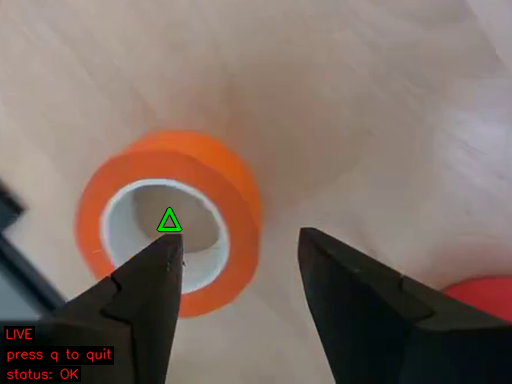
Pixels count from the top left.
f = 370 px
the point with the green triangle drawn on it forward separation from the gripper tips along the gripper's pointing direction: 0.037 m
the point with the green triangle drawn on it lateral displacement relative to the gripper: 0.024 m left
